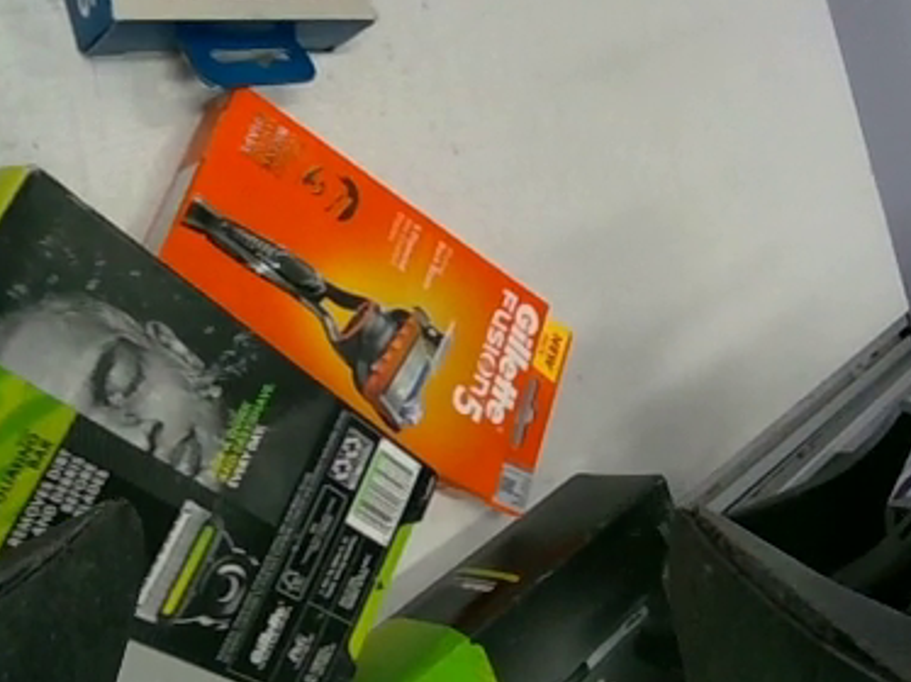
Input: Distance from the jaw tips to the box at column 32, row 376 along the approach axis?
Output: 7.6 cm.
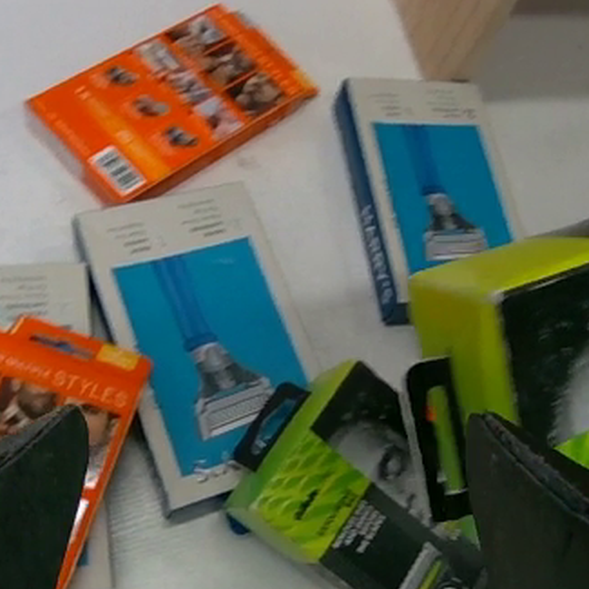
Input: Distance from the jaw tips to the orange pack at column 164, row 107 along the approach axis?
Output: 34.9 cm.
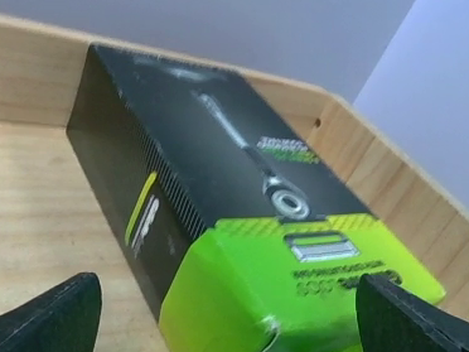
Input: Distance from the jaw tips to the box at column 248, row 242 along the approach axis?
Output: 2.2 cm.
